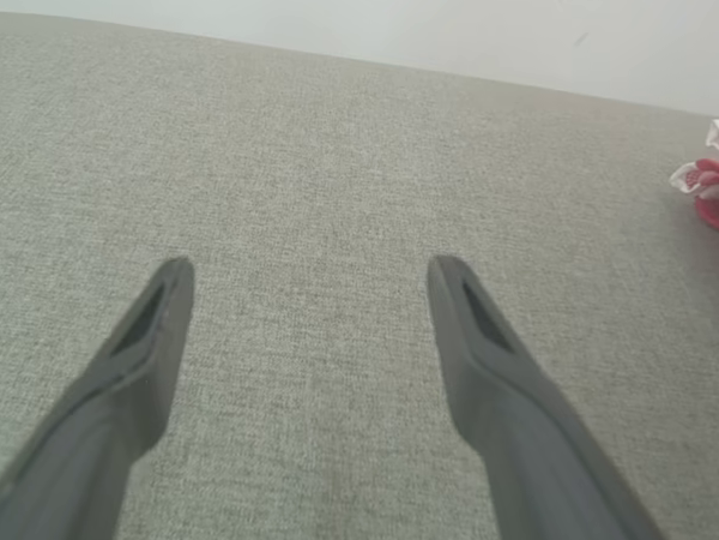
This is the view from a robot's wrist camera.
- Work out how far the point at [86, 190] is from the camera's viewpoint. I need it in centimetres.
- 23.5 centimetres
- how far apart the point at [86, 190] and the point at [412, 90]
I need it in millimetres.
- 220 millimetres
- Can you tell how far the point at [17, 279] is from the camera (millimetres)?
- 196 millimetres
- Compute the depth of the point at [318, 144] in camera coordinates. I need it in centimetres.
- 29.1 centimetres
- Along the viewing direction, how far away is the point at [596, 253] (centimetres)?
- 26.0 centimetres
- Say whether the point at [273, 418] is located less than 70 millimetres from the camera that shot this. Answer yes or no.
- No
